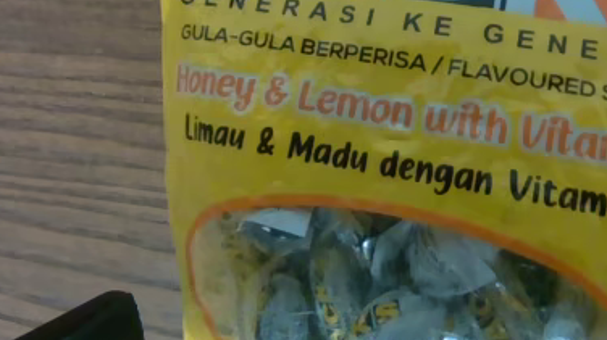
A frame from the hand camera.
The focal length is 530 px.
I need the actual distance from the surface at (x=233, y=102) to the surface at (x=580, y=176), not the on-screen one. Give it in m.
0.055 metres
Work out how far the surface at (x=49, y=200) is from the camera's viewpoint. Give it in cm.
That's 14.7 centimetres.
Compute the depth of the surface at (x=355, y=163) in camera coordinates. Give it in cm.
Somewhere near 8.2 centimetres.
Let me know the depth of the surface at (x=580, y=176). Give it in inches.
That's 2.9 inches.
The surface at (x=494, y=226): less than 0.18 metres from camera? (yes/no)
yes
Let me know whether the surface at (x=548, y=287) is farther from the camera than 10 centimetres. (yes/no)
no
